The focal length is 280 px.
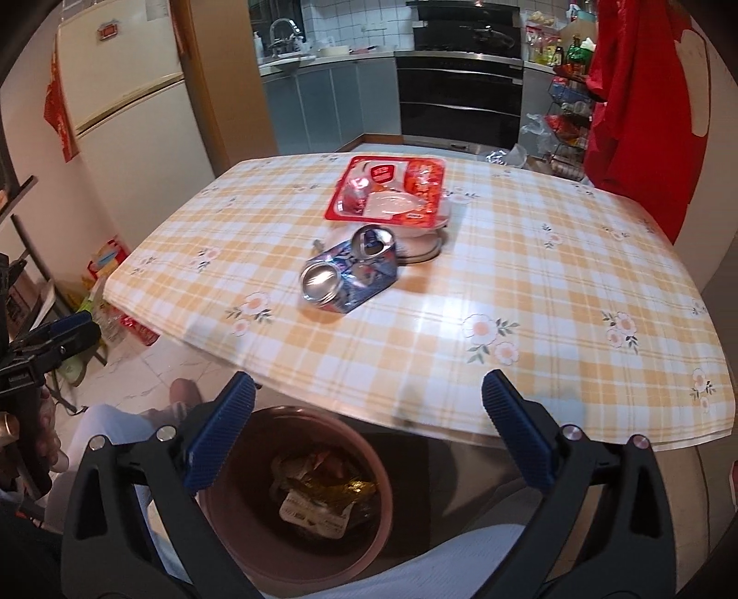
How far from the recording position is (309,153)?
1578 mm

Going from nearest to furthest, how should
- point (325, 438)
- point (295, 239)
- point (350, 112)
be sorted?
point (325, 438) → point (295, 239) → point (350, 112)

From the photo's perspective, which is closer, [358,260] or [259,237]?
[358,260]

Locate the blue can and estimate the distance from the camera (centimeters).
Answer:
(348,273), 33.0 centimeters

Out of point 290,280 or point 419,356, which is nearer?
point 419,356

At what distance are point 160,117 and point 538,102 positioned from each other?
6.786 ft

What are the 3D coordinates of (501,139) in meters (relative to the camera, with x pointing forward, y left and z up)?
(1.671, -0.954, 1.128)

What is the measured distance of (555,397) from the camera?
0.710 feet

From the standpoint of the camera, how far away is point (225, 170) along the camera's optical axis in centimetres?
101.8

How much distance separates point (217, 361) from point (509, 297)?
34.9 cm

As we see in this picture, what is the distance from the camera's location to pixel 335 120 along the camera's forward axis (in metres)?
1.68

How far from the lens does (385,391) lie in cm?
24.8

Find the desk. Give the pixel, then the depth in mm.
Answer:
(531, 294), 303 mm

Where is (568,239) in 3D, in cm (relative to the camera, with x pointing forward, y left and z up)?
(36.6, -31.7, 8.8)

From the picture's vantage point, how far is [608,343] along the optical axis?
0.787 feet

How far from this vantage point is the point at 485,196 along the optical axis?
18.19 inches

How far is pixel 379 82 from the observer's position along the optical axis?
1.69 metres

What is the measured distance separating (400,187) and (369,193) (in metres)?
0.05

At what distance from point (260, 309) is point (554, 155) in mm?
1575
